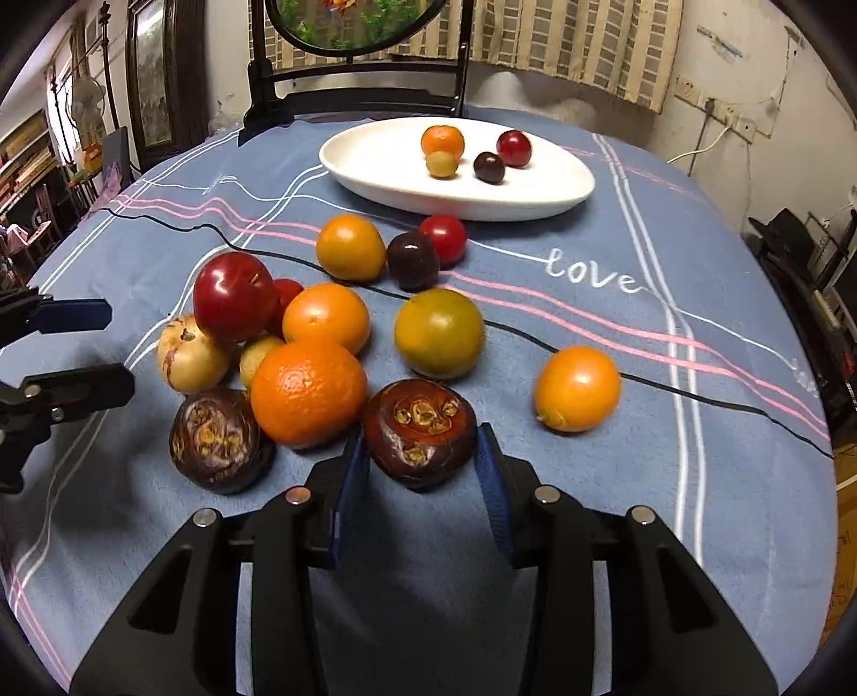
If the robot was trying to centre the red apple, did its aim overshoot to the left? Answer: no
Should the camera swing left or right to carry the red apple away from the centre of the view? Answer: right
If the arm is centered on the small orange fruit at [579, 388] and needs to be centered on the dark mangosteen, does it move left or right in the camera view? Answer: left
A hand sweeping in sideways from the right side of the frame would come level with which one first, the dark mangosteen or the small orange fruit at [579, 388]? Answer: the small orange fruit
